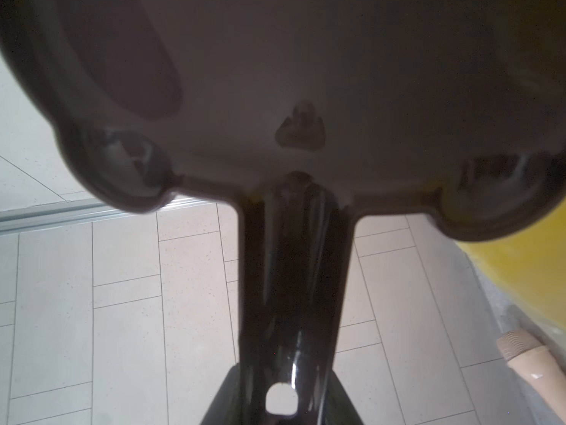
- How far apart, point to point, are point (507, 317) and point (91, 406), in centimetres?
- Approximately 66.3 centimetres.
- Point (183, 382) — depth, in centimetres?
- It's about 40.2 centimetres away.
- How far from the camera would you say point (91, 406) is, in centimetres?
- Its depth is about 38.2 centimetres.
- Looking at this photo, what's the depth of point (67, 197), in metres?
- The camera is 0.463 metres from point (67, 197).
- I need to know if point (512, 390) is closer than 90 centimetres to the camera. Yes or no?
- Yes
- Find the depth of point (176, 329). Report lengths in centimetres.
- Approximately 43.1 centimetres.
